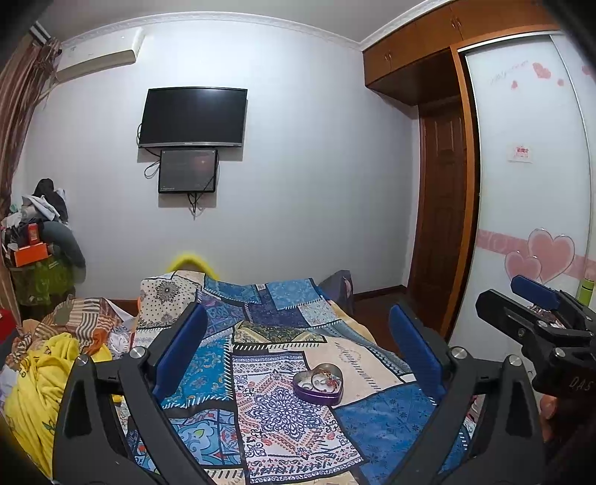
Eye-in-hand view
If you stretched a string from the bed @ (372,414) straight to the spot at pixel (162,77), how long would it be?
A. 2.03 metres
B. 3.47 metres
A.
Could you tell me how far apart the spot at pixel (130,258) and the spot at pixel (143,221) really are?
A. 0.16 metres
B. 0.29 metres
B.
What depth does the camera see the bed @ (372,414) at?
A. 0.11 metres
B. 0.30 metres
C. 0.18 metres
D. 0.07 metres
B.
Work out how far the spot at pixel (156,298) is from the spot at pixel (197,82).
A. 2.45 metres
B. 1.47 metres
B.
